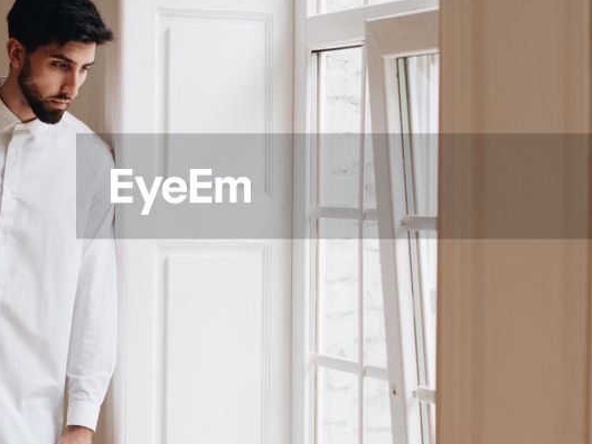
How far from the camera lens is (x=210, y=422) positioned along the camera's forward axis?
3.28 m

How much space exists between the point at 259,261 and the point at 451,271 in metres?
1.12

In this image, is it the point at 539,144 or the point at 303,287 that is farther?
the point at 303,287

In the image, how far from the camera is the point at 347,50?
3.19 m

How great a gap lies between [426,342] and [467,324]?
48 cm

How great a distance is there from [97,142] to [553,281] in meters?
1.32

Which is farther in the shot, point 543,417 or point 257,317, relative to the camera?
point 257,317

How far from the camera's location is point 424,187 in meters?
2.70

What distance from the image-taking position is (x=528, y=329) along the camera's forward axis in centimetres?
211

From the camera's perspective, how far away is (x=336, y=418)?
325cm

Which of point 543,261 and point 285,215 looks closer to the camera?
point 543,261

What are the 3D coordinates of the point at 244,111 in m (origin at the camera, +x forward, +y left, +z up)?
(3.30, 0.14, 0.29)

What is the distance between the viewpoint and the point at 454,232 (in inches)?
89.3

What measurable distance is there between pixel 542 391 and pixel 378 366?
39.2 inches

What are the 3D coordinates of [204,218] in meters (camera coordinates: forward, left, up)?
(3.27, 0.24, 0.01)

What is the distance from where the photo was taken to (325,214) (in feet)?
10.7

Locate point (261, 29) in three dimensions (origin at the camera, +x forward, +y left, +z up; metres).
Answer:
(3.32, 0.09, 0.51)

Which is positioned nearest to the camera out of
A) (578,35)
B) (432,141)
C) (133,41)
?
(578,35)

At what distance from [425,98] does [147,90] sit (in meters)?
0.84

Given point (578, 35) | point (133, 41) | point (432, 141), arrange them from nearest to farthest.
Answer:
point (578, 35)
point (432, 141)
point (133, 41)

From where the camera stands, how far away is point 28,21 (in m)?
2.67

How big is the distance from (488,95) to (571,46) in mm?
208

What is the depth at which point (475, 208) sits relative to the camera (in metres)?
2.23
